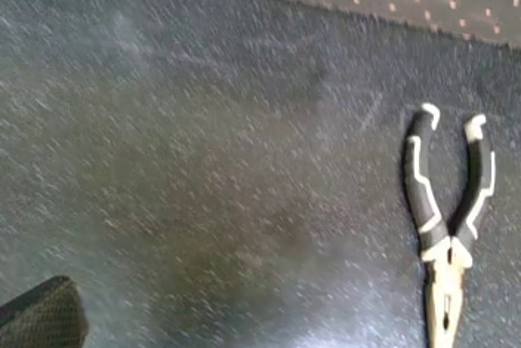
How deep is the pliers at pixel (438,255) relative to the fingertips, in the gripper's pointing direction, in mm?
161 millimeters

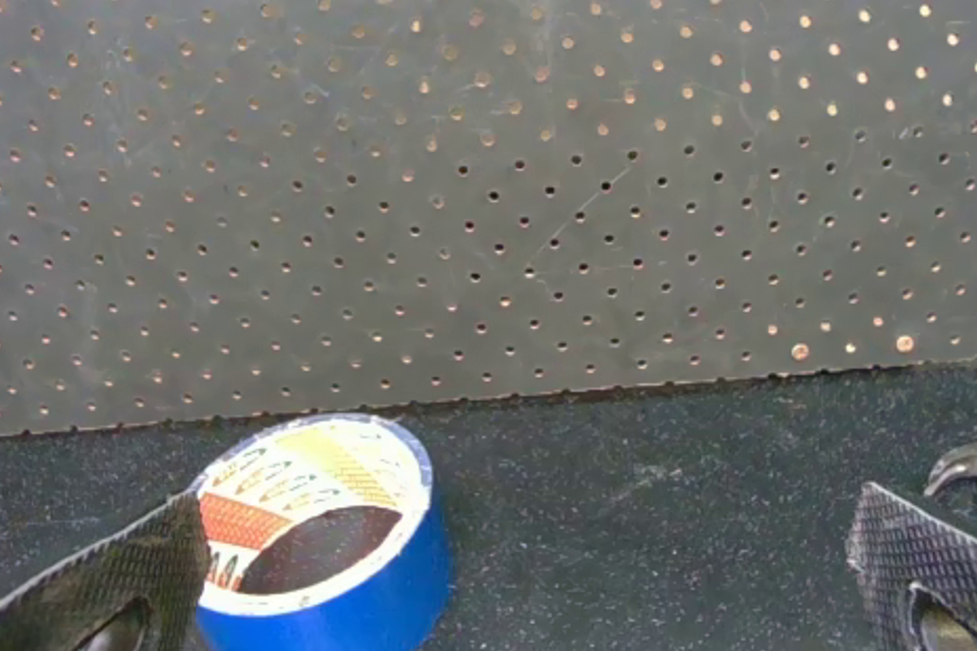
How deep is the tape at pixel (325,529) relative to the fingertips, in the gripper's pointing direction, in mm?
132 millimeters

